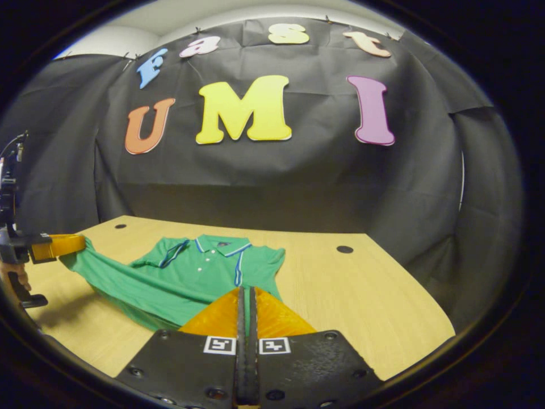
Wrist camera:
<question>How far off is point (x=320, y=231) from the shirt at (x=203, y=267)?</question>
<answer>17.0 in.</answer>
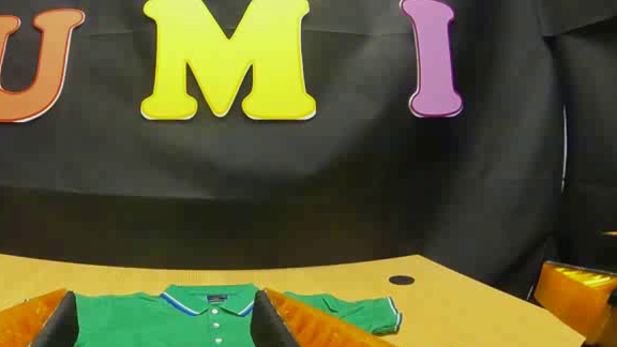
<question>How far off is point (x=89, y=26) from point (x=378, y=31)?</question>
<answer>23.7 in.</answer>
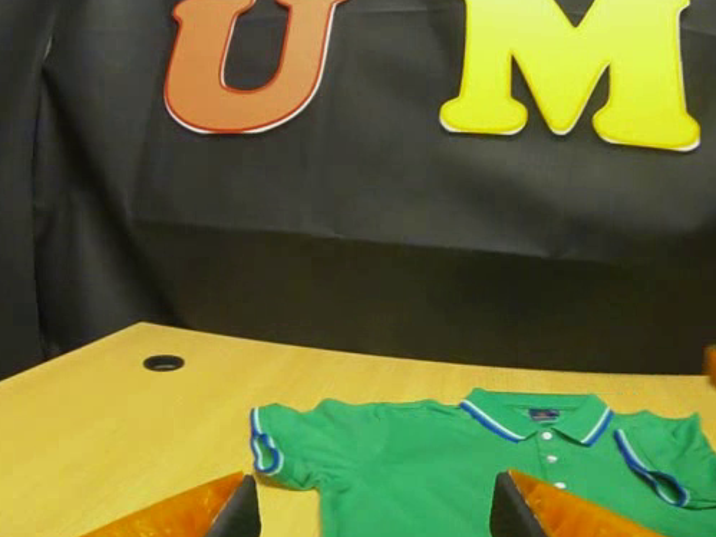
<question>How far off is the wooden table at (x=60, y=442) from the green polo shirt at (x=403, y=527)?</question>
<answer>12.5 in.</answer>
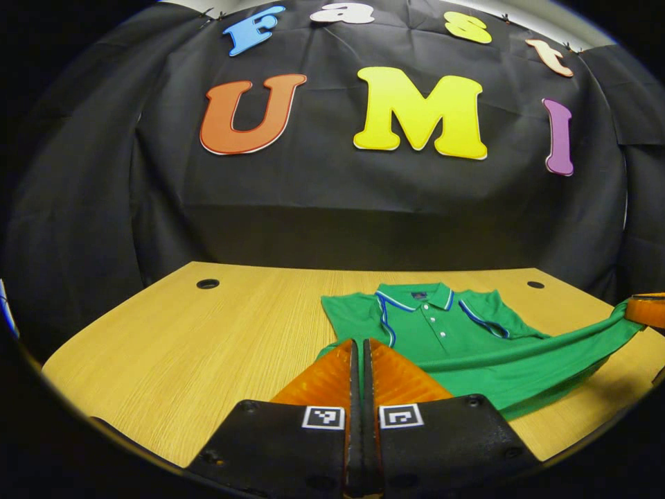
<question>How far off is the green polo shirt at (x=445, y=333) from the wooden table at (x=208, y=339)?</question>
<answer>13.9 in.</answer>
